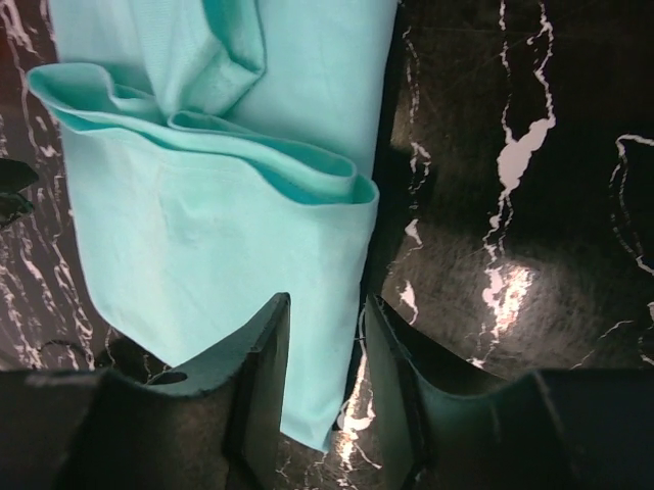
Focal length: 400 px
What depth does the camera see point (x=164, y=384) at in centimeters?
6.9 cm
Compute the depth of point (x=112, y=201) in camera coordinates. Report lengths in centimeters.
25.6 cm
What is the distance between the camera and point (x=82, y=194) in centimeters?
26.8 cm
Looking at this photo, what's the depth of point (x=144, y=340) in centimeters?
29.7 cm
What's the camera depth reading for point (x=180, y=98) in centimeters?
17.8 cm
depth from camera for point (x=386, y=62)
Report lengths in centimeters.
15.7 cm
I want to know how far point (x=386, y=62) is from point (x=144, y=340). Report lengths in centimeters.
25.6 cm
Measure point (x=180, y=98) to point (x=82, y=194), straight line. Report lengths in centimeters.
13.9 cm
